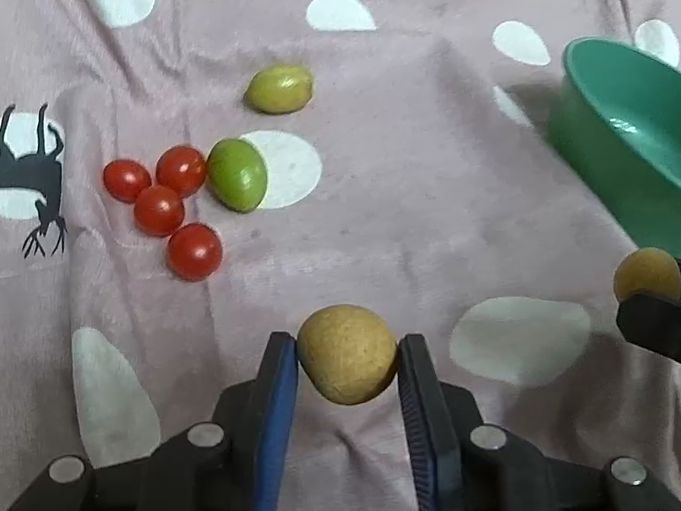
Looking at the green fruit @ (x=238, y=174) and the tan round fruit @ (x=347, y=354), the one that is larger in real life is the green fruit.
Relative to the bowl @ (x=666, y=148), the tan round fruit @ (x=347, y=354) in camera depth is closer.
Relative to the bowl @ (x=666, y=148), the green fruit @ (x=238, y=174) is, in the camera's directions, 35.7 centimeters to the left, 4.6 centimeters down and 11.1 centimeters back.
